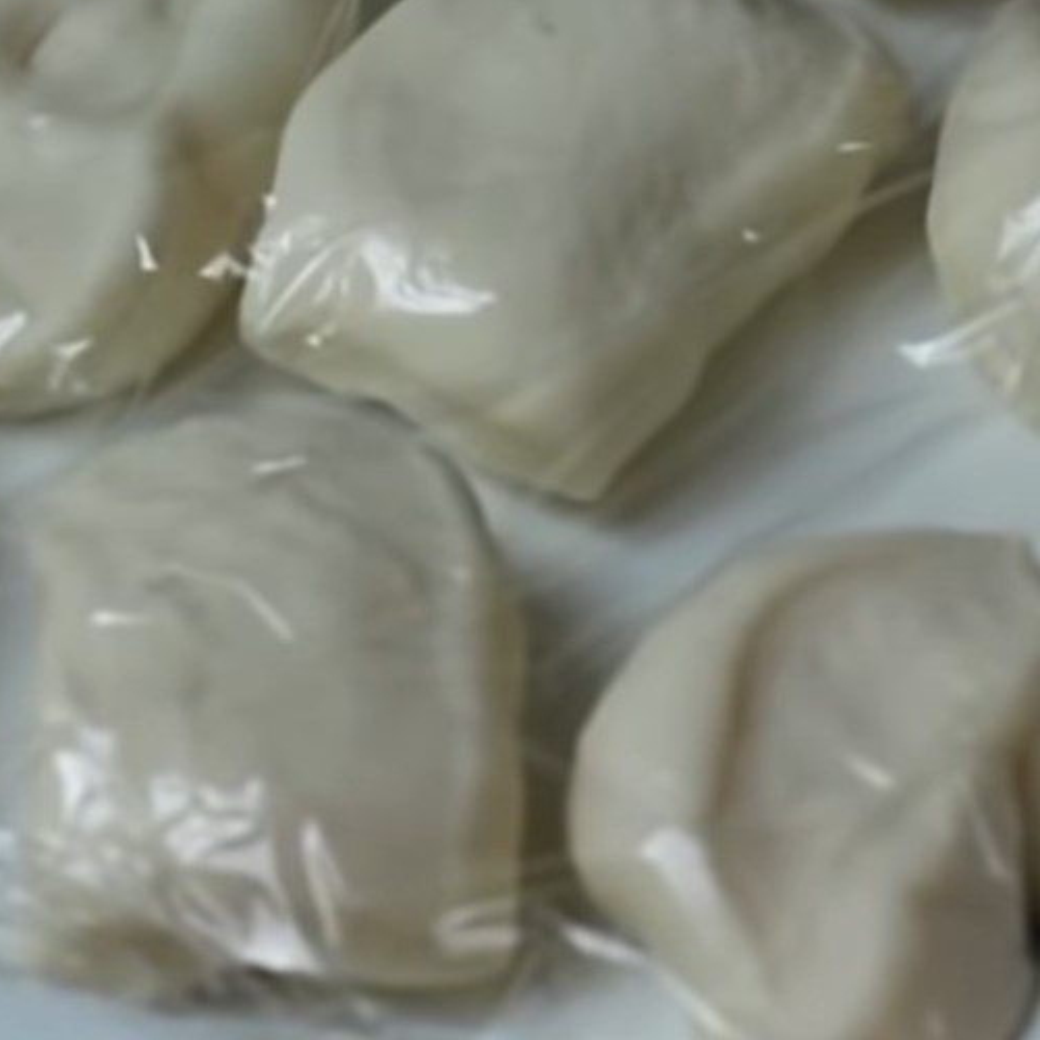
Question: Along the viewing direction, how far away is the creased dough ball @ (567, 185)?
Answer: 45.3 cm

